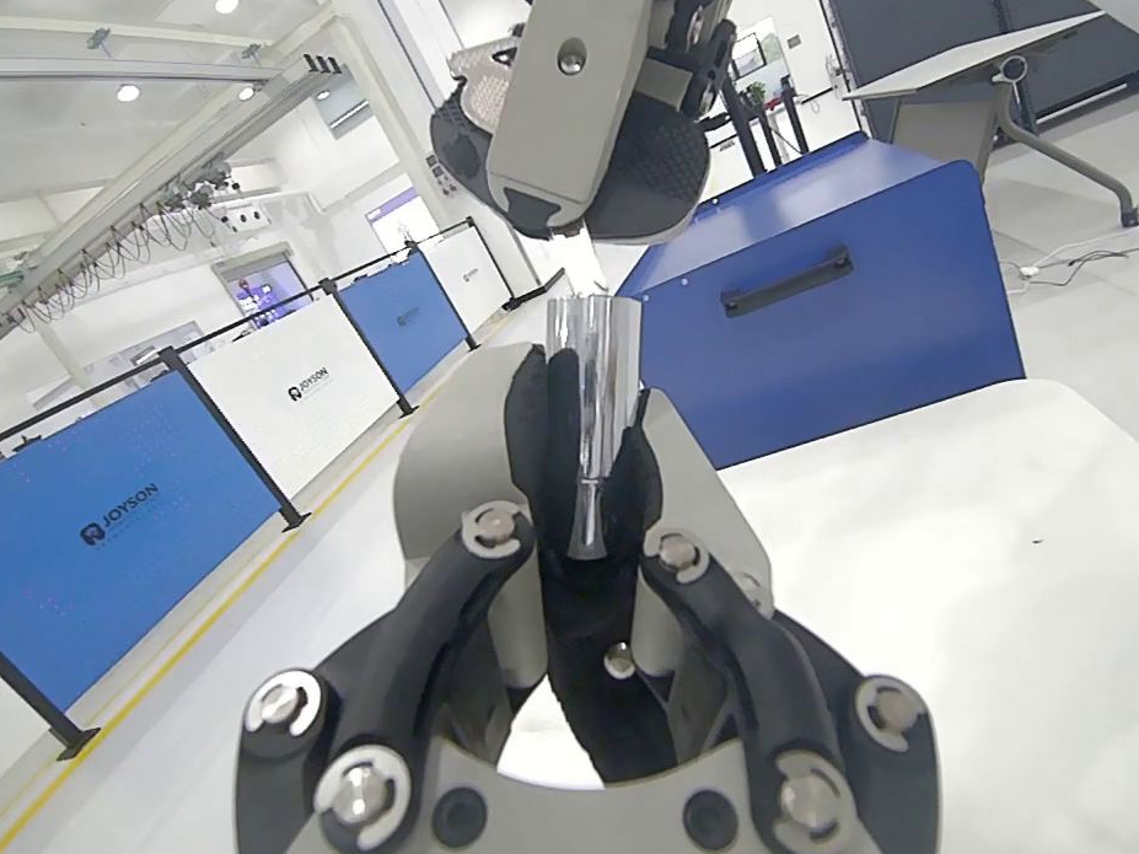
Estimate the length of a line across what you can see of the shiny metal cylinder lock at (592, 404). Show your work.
Physical size ~ 5.1 cm
Edges: (592, 294), (592, 558)
Size in the image = 558 - 294 = 264 px
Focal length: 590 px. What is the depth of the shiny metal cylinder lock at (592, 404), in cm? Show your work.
Depth = focal length * physical size / size in the image = 590 * 5.1 / 264 = 11.4 cm
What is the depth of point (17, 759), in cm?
213.3
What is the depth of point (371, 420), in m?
4.332
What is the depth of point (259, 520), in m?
3.306
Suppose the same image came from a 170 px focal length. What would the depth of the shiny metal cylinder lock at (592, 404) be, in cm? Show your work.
Depth = focal length * physical size / size in the image = 170 * 5.1 / 264 = 3.3 cm
